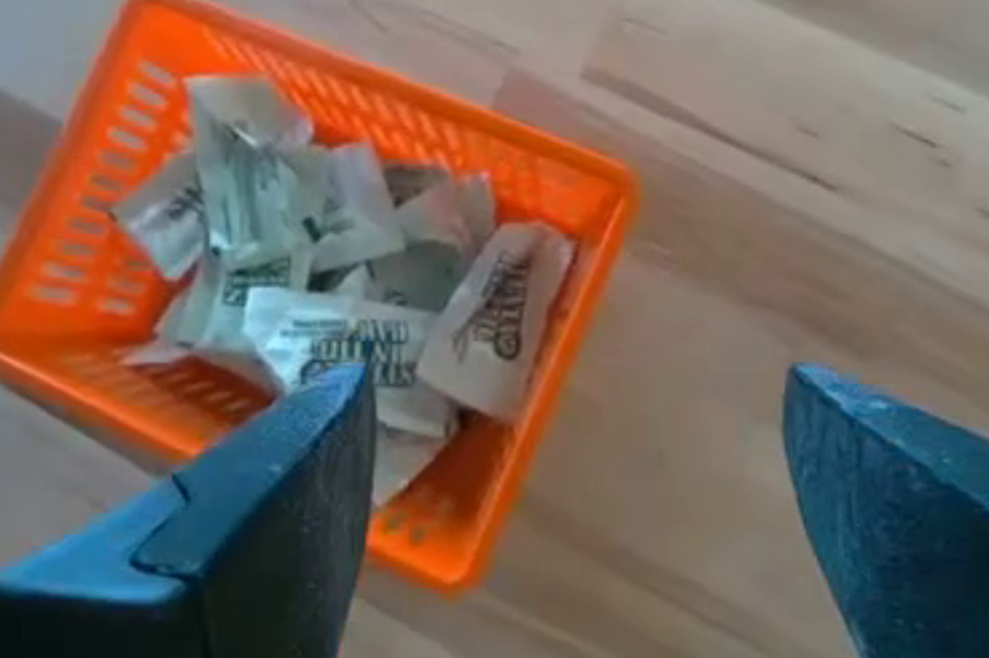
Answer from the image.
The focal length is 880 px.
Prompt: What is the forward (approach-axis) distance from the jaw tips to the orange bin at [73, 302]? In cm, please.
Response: 14.1

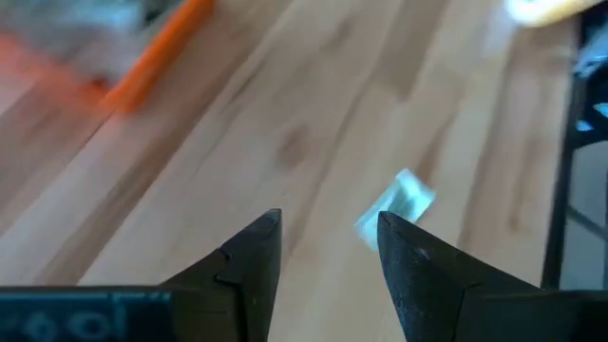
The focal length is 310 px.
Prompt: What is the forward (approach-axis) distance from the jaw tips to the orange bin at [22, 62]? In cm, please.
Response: 9.7

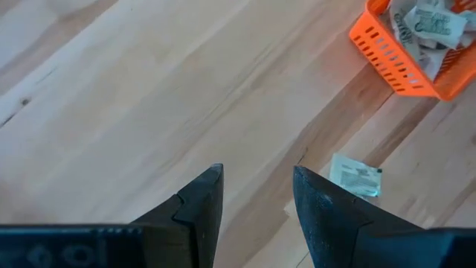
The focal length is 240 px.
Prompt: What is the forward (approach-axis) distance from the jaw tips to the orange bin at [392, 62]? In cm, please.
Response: 14.0

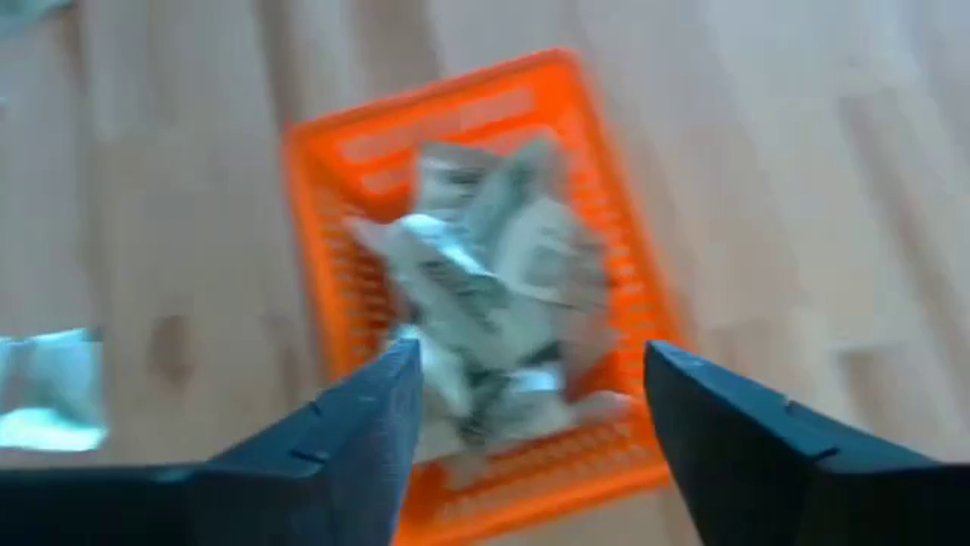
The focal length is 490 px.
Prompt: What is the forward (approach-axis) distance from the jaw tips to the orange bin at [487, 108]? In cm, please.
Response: 10.2

